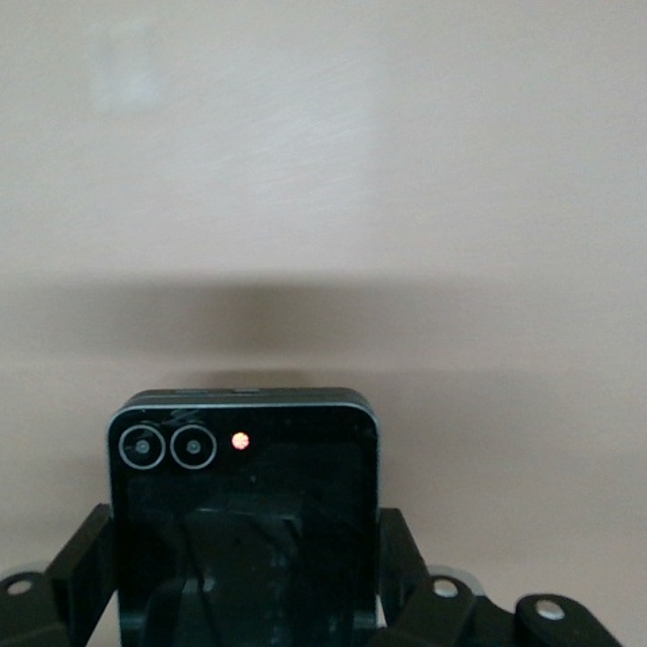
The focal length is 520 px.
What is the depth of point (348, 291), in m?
0.195
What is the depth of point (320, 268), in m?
0.193
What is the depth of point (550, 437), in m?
0.208
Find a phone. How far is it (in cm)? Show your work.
Position in the image: (244, 488)
Endpoints: (113, 517), (378, 517)
Size in pixels = 378 - 113 = 265 px
Actual size: about 6.8 cm
Distance = focal length * actual size / size in pixels = 520 * 6.8 / 265 = 13.3 cm
